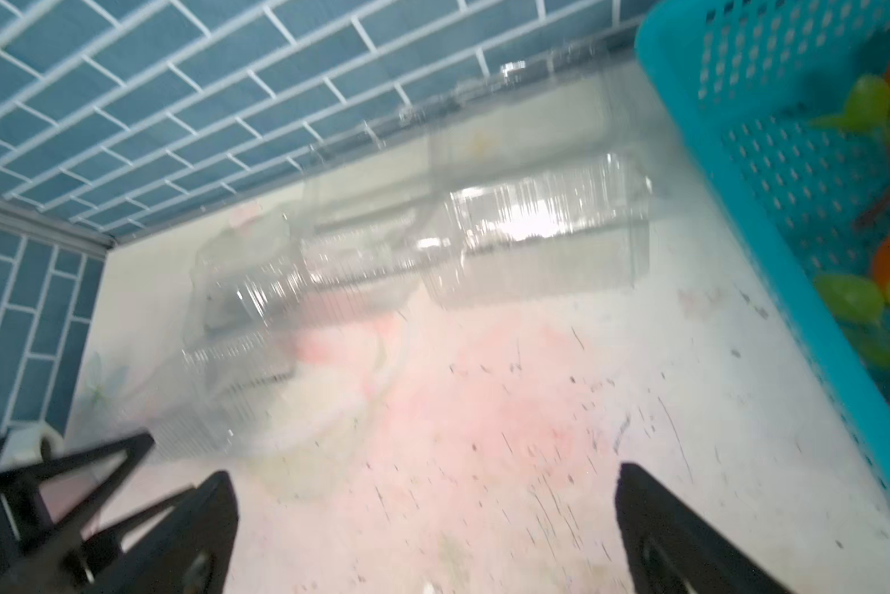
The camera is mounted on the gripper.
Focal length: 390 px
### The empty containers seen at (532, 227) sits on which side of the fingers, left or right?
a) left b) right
b

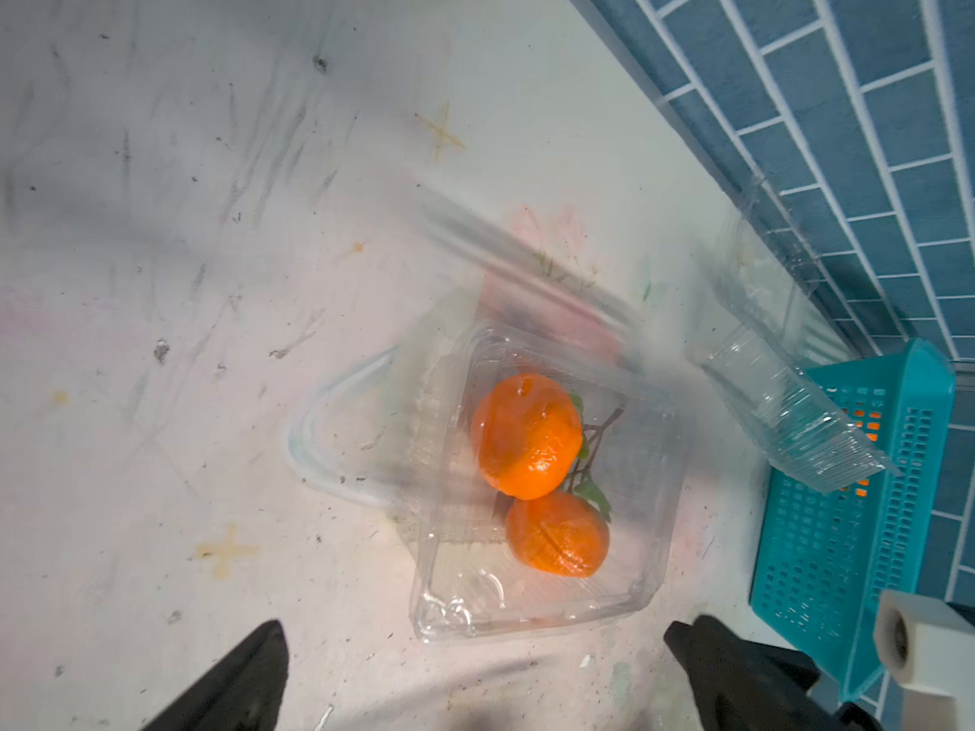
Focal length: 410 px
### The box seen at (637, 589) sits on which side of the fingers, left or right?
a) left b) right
b

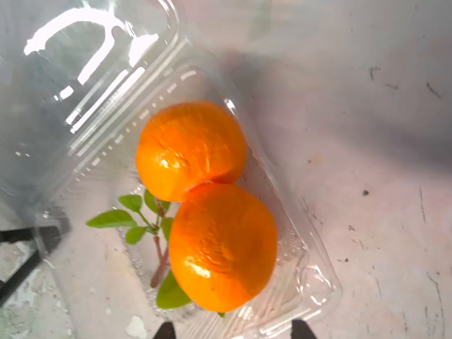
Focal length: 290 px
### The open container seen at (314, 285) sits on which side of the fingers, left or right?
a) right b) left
a

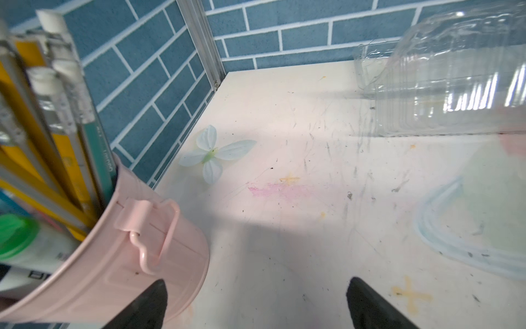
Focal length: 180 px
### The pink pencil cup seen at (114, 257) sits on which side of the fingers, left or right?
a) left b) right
a

